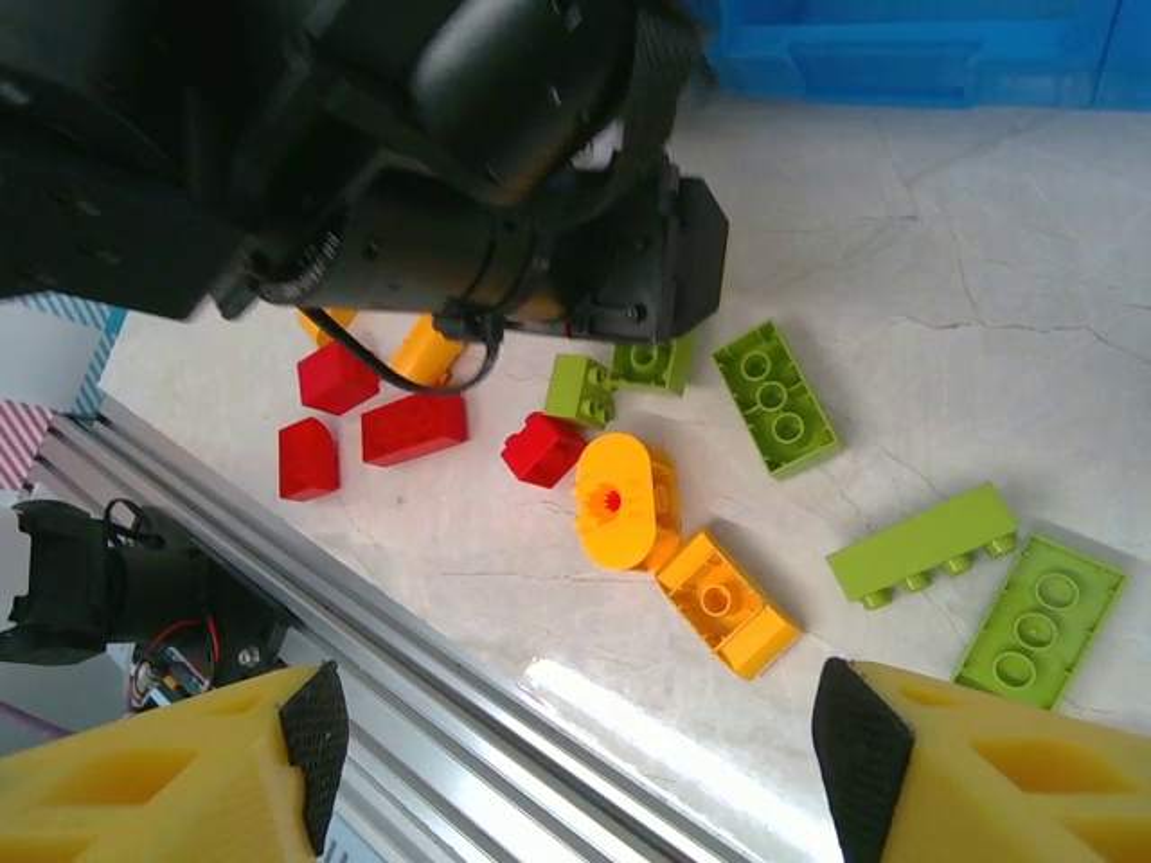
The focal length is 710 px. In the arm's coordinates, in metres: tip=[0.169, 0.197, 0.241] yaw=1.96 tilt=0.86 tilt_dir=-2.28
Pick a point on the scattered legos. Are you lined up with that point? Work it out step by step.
Scattered legos: at (729, 604)
Spot straight below the gripper: (847, 655)
Error right in the image ≈ -0.041 m
Error up in the image ≈ 0.021 m
Image right, in the arm's axes = (cos(yaw), sin(yaw)) = (cos(1.96), sin(1.96)) = (-0.379, 0.925)
Image up, in the arm's axes = (-sin(yaw), cos(yaw)) = (-0.925, -0.379)
Move = error right × image right + error up × image up = -0.041 × (-0.379, 0.925) + 0.021 × (-0.925, -0.379) = (-0.004, -0.046) m
New position = tip + move = (0.169, 0.197) + (-0.004, -0.046) = (0.165, 0.151) m
Distance to move = √((-0.004)² + (-0.046)²) = 0.046 m
Lined up (within 0.02 m)? 0.046 ≥ 0.02, so no
